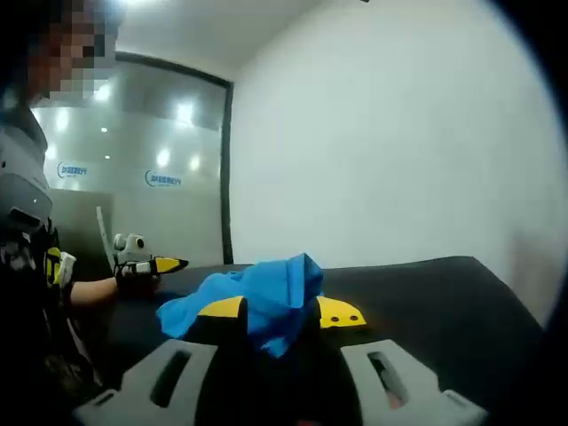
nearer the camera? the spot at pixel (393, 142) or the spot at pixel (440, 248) spot at pixel (440, 248)
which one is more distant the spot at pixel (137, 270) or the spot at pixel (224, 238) spot at pixel (224, 238)
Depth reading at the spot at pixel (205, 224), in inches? 44.1
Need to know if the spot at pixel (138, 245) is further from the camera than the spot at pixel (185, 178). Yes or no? no
